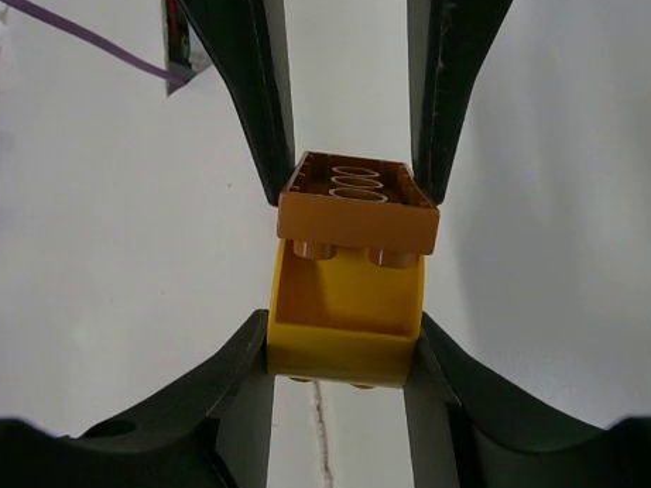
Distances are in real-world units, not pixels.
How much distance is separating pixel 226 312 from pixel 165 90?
0.22 m

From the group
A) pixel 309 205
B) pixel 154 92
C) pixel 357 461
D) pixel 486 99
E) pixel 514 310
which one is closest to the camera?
pixel 309 205

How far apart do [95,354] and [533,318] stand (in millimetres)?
423

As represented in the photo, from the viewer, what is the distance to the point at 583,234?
260 mm

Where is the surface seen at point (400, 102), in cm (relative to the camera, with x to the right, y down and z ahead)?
(4.6, -8.7, 33.9)

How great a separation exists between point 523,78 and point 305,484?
0.28m

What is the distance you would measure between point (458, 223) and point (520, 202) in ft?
0.12

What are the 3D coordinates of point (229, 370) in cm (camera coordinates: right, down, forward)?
(-1.7, 2.3, 10.1)

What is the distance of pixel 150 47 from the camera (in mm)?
527

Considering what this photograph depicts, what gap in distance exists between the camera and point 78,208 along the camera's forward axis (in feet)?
1.94

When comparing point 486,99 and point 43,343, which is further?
point 43,343

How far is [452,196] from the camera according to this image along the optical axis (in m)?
0.31

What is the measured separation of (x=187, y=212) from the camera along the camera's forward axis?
46.3 cm

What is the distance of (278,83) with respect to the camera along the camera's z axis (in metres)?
0.11

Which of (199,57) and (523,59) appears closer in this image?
(523,59)

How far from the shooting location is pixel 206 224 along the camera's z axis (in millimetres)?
444

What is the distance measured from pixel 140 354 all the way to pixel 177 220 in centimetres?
12.2

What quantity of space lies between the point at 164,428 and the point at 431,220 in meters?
0.06

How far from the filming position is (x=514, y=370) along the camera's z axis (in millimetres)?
275

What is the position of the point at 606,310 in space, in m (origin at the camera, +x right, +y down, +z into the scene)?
(0.130, 0.031, 0.250)

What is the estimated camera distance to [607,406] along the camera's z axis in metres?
0.24

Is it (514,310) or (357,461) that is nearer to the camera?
(514,310)

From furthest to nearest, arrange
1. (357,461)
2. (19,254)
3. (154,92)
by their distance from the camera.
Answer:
(19,254) > (154,92) > (357,461)
